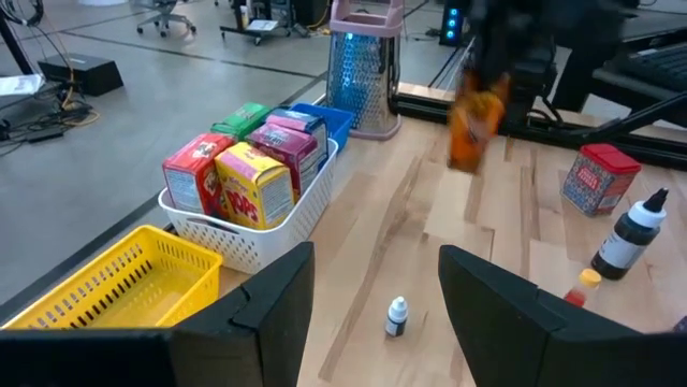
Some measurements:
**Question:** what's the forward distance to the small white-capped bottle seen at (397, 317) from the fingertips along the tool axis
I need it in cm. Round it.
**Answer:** 17

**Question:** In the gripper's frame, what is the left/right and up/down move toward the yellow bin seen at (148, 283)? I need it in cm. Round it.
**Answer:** 23 to the left, 16 down

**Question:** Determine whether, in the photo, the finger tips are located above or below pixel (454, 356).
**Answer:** above

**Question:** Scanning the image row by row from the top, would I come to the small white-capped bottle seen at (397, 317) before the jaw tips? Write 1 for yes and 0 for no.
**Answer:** 0

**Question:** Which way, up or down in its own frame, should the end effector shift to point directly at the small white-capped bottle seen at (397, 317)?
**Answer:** down

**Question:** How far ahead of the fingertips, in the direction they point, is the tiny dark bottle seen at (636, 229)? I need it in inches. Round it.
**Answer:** 9

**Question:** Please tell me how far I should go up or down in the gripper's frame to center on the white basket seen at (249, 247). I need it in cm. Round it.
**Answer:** 11 down

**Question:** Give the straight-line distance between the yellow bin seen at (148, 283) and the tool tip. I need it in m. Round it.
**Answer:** 0.36

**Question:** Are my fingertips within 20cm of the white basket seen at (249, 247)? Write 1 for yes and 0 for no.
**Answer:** 0

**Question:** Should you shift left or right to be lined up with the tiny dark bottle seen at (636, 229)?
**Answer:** right

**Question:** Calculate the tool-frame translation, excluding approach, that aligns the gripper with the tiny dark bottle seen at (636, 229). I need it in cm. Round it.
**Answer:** 29 to the right, 10 down

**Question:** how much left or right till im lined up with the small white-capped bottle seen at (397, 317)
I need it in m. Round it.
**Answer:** 0.04 to the right

